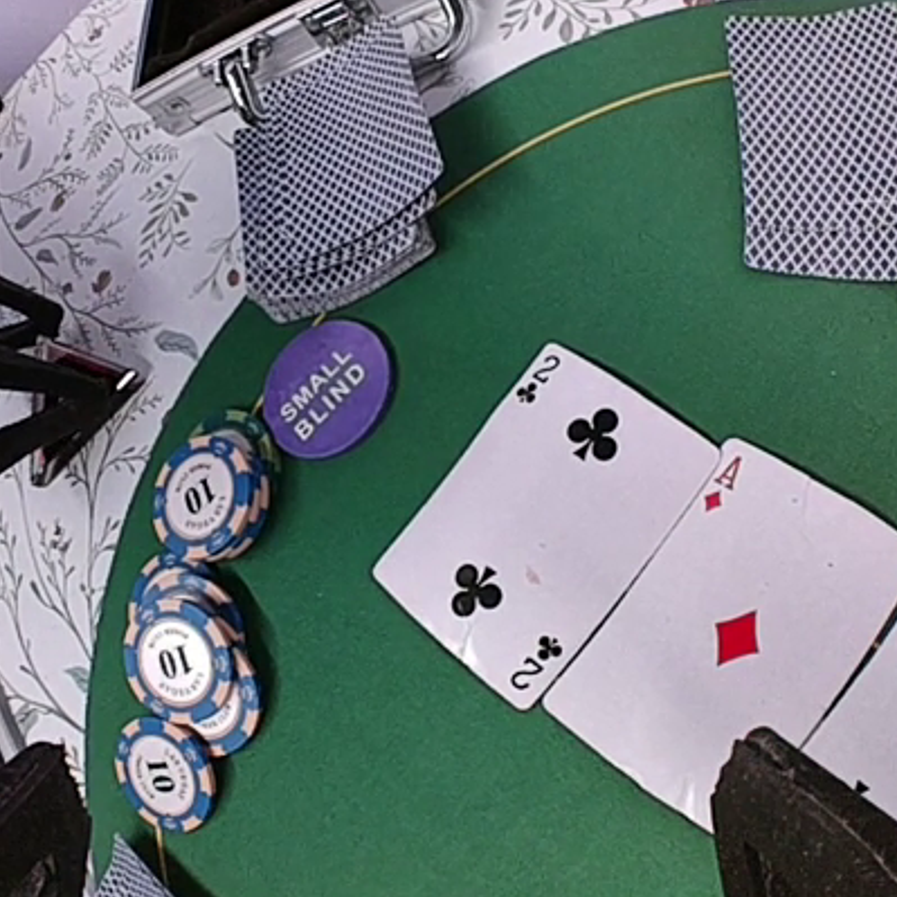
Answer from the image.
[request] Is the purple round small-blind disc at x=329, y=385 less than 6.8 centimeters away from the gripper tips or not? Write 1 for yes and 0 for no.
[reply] 0
